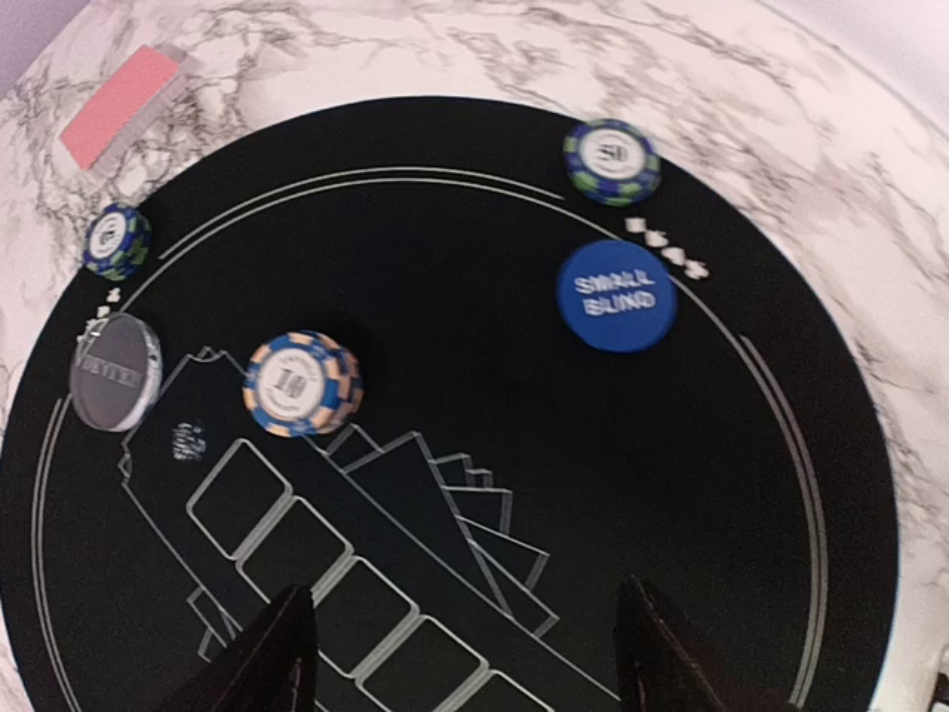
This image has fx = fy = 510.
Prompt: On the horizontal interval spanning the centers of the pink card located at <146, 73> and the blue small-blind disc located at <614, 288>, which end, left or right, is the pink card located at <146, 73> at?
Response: left

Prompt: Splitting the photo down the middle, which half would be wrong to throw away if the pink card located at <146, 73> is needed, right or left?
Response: left

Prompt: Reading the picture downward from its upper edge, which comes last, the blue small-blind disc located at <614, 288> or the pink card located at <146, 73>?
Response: the blue small-blind disc

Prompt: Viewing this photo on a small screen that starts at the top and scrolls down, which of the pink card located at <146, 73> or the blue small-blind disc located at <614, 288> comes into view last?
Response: the blue small-blind disc

